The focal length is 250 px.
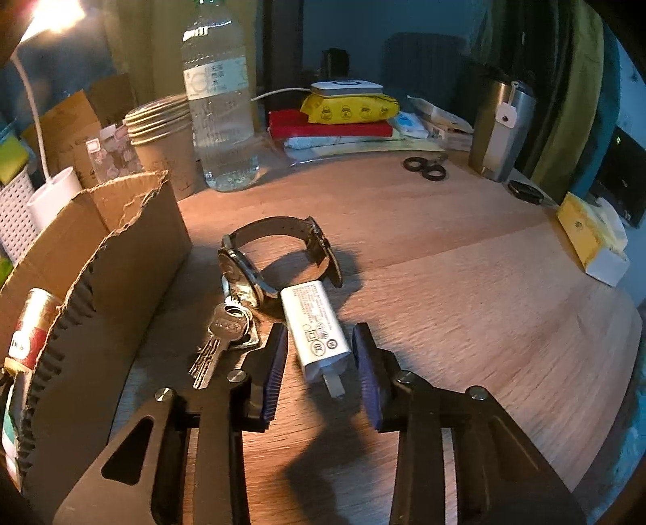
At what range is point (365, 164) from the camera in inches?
11.55

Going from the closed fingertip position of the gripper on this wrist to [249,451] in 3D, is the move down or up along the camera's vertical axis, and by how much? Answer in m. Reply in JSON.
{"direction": "down", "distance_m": 0.056}

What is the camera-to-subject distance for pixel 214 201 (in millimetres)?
237

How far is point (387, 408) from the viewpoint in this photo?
2.53 inches

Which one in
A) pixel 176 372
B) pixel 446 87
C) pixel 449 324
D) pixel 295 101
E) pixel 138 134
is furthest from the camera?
pixel 446 87

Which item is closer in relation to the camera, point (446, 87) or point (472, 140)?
point (472, 140)

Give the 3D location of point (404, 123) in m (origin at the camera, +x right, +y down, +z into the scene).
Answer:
(0.142, -0.233, 0.350)

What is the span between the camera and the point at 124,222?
0.567 ft

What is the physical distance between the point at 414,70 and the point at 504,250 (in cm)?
52.7

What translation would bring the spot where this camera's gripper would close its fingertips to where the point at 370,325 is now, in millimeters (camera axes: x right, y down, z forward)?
(30, 0, 16)

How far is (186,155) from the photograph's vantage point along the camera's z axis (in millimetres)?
217

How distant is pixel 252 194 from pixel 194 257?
95mm

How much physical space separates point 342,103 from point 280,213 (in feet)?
0.64

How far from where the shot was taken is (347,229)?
205 millimetres

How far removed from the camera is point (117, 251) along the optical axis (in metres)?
0.10

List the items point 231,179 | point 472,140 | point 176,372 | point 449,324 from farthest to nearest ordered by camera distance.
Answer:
point 472,140 > point 231,179 > point 449,324 > point 176,372

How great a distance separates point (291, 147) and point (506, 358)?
34.0 centimetres

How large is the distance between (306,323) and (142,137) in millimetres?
228

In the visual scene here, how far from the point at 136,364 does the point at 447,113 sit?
1.658ft

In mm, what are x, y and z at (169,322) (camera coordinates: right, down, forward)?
(-99, 39, 141)

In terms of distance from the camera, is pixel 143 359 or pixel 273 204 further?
pixel 273 204

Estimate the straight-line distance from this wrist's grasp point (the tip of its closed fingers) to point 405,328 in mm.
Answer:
54

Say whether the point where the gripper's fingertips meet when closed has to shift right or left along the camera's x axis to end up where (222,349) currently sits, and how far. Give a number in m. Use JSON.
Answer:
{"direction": "left", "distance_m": 0.054}

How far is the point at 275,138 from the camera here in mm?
310

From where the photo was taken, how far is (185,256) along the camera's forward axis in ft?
0.58

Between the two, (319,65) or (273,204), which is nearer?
(273,204)

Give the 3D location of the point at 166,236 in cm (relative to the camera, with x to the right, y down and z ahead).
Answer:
(-10.3, -1.8, 14.5)
